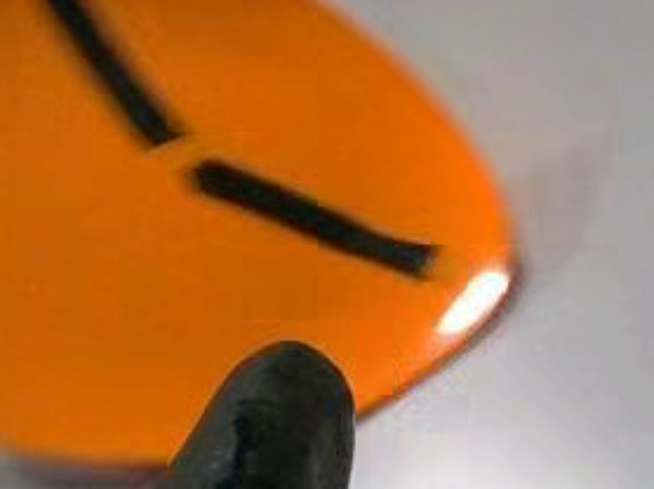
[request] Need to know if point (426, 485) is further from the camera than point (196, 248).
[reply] nope
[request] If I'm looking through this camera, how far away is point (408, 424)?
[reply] approx. 271 millimeters
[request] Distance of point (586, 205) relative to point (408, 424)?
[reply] approx. 135 millimeters
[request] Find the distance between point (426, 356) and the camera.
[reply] approx. 291 millimeters
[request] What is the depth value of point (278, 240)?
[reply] approx. 330 millimeters
